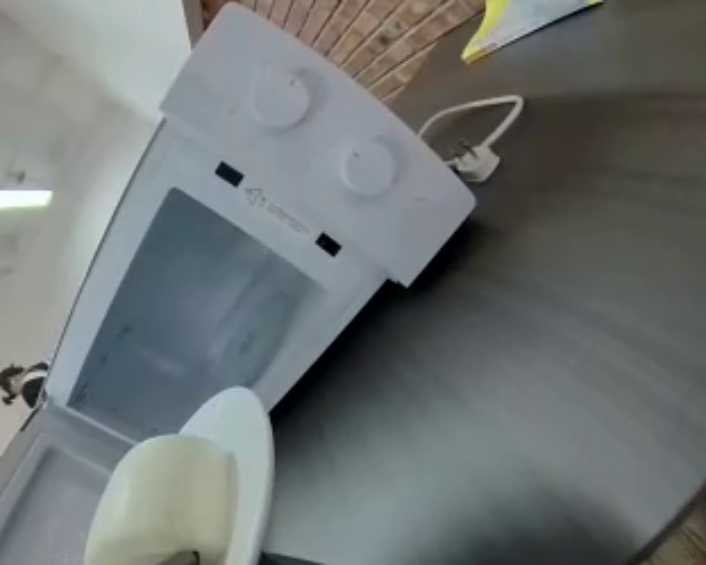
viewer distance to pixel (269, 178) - 27 centimetres
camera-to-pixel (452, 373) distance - 24 centimetres
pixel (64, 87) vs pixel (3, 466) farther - pixel (64, 87)
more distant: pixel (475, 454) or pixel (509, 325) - pixel (509, 325)
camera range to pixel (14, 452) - 20 centimetres
